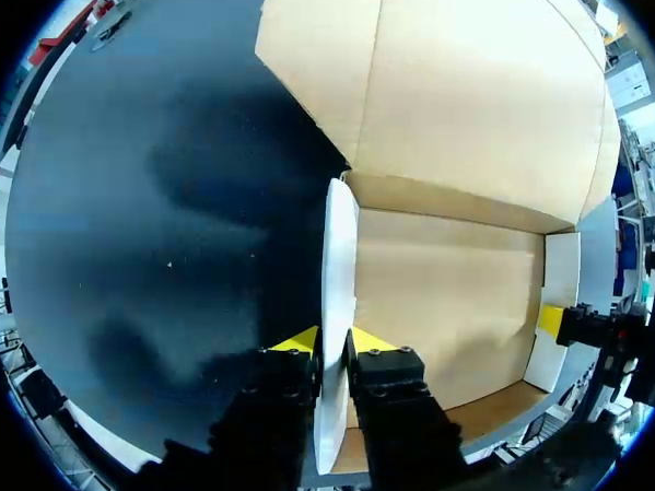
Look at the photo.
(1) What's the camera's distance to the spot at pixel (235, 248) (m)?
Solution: 0.109 metres
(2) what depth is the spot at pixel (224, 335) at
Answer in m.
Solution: 0.106 metres
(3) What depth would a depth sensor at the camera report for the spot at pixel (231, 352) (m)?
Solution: 0.106 metres
